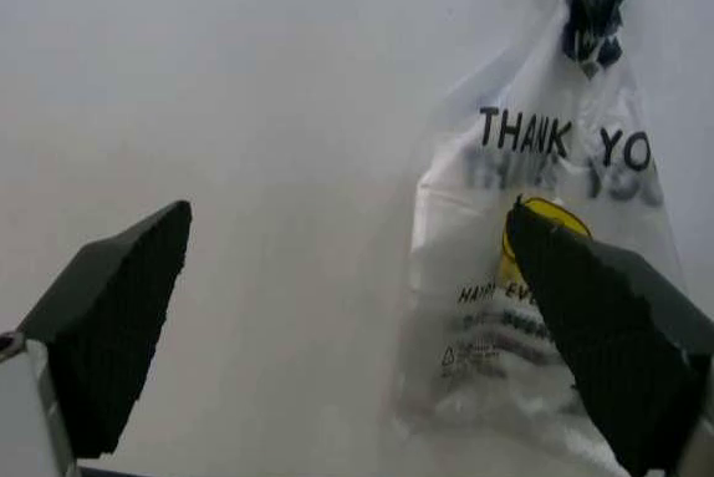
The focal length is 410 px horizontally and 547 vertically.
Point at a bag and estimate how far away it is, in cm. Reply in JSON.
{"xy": [544, 128], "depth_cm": 42.3}
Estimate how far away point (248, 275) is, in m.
0.49
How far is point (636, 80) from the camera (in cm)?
43.2
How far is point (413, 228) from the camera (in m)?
0.43
